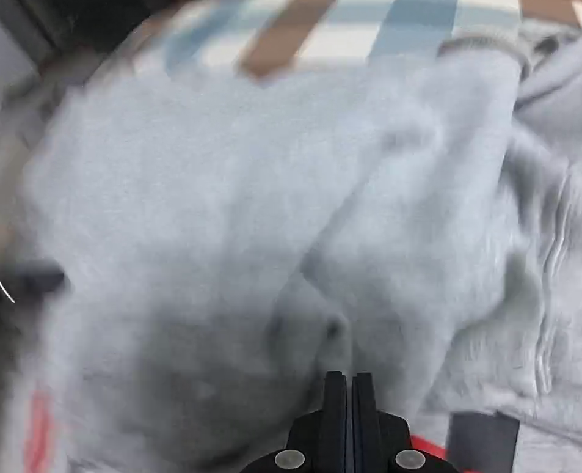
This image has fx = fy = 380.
A straight line from point (461,385) to the hoodie at pixel (228,203) would be 13 centimetres long.
When point (483,436) and the hoodie at pixel (228,203) are compared by camera distance, the farther is the hoodie at pixel (228,203).
Measured from the camera, point (461,385) is 12 centimetres away.
In this photo, of point (520,247) and point (238,16), the more distant one is point (238,16).
The depth of point (288,175) is 17 centimetres.
Looking through the camera, point (301,293) is about 15 centimetres away.
